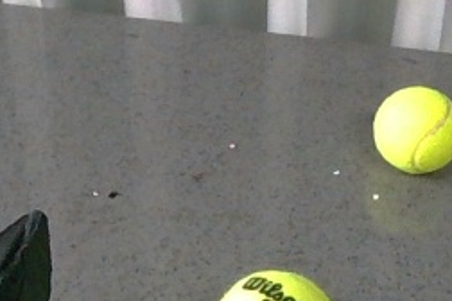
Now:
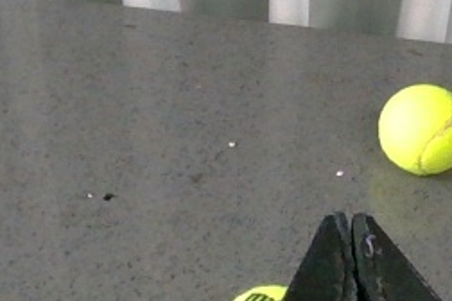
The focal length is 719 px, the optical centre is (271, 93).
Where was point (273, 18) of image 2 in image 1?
[272, 28]
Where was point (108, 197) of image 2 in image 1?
[113, 195]
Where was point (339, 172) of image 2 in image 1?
[336, 172]
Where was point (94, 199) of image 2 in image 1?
[99, 197]
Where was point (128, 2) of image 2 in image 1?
[131, 13]
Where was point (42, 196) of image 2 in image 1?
[49, 193]
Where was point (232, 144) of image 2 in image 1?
[232, 145]
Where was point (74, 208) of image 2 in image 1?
[80, 205]
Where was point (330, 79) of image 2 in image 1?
[328, 85]
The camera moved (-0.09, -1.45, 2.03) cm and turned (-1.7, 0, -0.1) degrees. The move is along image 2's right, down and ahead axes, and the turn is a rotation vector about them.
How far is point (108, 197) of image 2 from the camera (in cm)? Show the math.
Same point in image 1: (113, 195)
Lens distortion: small
Corrected for the turn = (113, 195) rotated by (1.7, 0, 0.1) degrees = (113, 173)
Disparity in y = 173 - 197 = -24 px
Pixels from centre = 173 - 93 = 80 px
Depth = (focal length * move down - pixels from centre * move ahead) / disparity = (719 * (-1.45) - 80 * 2.03) / (-24) = (-1042.55 - 162.4) / (-24) = -1204.95 / (-24) = 50.2 cm
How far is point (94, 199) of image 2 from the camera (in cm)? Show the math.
Same point in image 1: (99, 197)
Lens distortion: small
Corrected for the turn = (99, 197) rotated by (1.7, 0, 0.1) degrees = (99, 175)
Disparity in y = 175 - 199 = -24 px
Pixels from centre = 175 - 93 = 82 px
Depth = (focal length * move down - pixels from centre * move ahead) / disparity = (719 * (-1.45) - 82 * 2.03) / (-24) = (-1042.55 - 166.46) / (-24) = -1209.01 / (-24) = 50.4 cm
